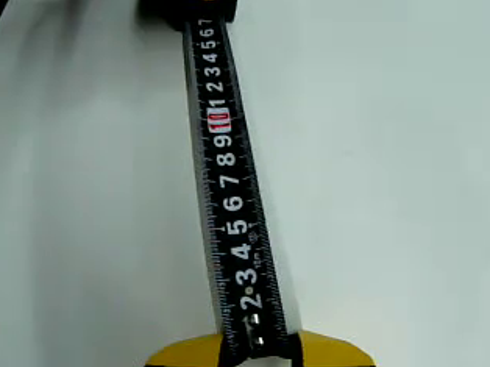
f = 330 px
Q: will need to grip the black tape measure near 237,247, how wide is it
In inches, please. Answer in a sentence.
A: The real-world width of the black tape measure near 237,247 is close to 0.9 inches.
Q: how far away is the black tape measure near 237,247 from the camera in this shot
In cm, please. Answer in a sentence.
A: From the lens, the black tape measure near 237,247 is about 11.5 centimeters away.
